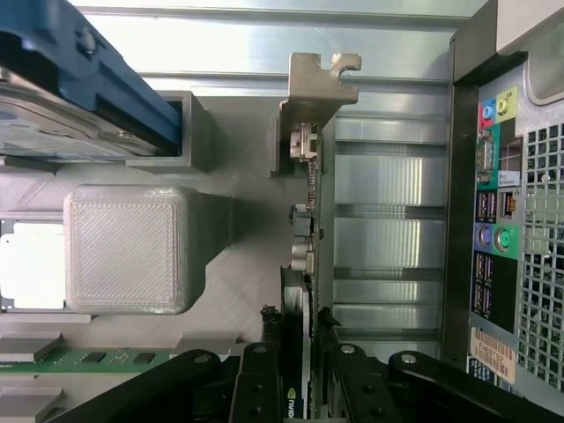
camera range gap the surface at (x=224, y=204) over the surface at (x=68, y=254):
0.116 m
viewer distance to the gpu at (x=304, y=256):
0.150 m
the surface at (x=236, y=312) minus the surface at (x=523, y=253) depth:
0.053 m
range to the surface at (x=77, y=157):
0.182 m
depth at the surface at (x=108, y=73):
0.102 m
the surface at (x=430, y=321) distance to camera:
0.222 m
